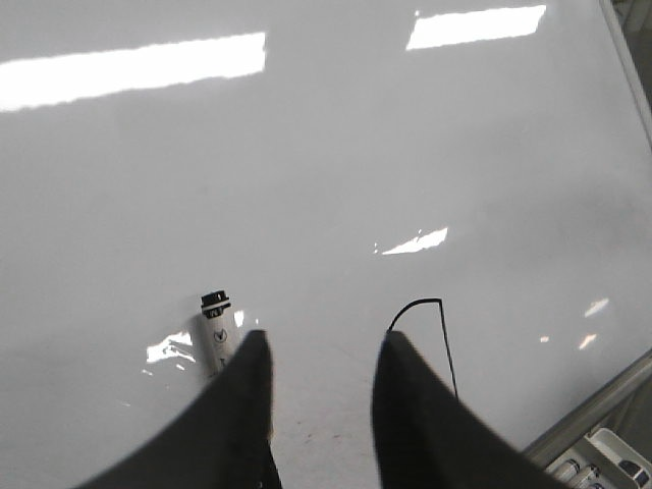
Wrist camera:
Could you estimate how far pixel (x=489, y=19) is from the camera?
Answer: Roughly 0.419 m
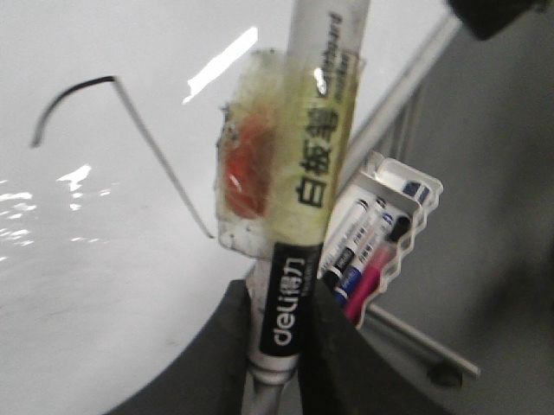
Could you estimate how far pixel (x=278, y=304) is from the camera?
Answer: Roughly 0.096 m
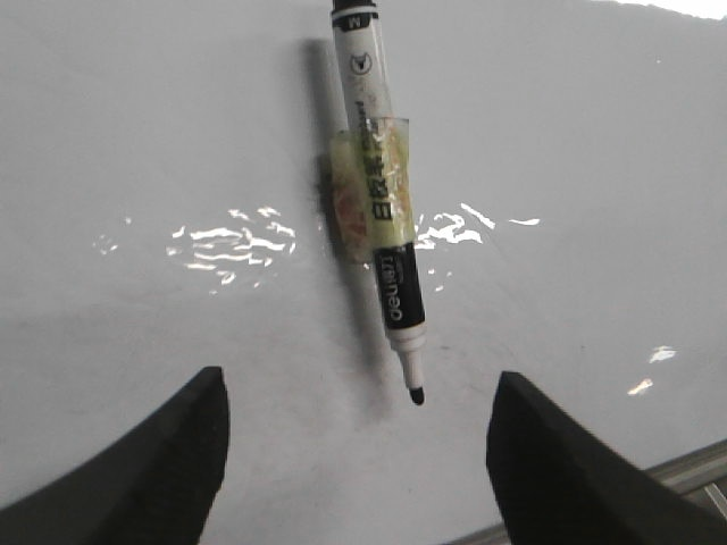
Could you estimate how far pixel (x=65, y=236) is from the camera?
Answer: Roughly 0.161 m
